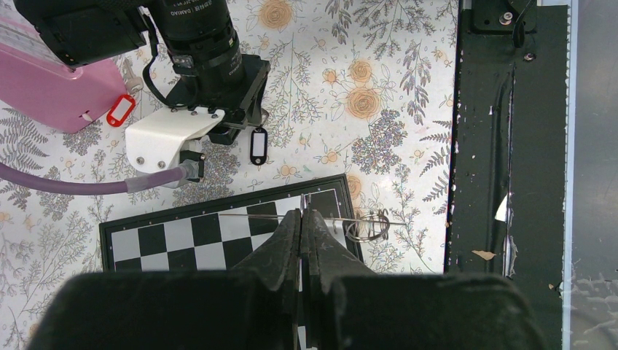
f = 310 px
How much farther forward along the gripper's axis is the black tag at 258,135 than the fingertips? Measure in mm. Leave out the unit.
218
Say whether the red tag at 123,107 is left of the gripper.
Yes
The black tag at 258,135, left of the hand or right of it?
left
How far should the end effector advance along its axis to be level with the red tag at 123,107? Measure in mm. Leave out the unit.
267
